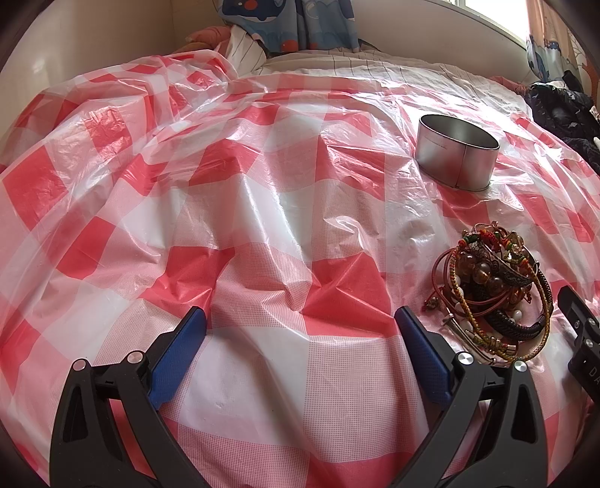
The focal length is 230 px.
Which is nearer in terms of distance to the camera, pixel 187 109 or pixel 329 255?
pixel 329 255

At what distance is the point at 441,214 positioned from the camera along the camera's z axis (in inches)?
5.92

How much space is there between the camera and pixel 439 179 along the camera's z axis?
0.630ft

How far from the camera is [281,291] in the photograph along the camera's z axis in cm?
11.0

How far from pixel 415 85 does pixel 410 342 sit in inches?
27.92

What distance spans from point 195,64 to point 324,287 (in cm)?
57.3

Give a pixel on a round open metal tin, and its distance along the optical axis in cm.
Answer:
(455, 151), 16.4 cm

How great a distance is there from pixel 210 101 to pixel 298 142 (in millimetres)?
341

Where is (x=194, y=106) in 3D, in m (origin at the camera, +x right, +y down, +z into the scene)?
(-0.200, -0.266, 0.356)

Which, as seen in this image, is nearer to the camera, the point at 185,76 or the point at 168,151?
the point at 168,151

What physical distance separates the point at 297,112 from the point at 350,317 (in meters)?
0.220

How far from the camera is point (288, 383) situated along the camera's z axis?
77mm

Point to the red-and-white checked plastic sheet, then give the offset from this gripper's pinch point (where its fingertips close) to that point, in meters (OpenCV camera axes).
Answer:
[262, 225], offset (-0.021, -0.046, 0.005)

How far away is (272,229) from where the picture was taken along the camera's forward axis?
0.443ft

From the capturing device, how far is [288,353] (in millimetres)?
85

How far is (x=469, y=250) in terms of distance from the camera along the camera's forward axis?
0.359 ft

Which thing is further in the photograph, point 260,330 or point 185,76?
point 185,76

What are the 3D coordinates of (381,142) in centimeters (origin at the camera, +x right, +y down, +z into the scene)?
(8.8, -10.7, 21.5)

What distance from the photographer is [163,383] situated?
2.49 inches
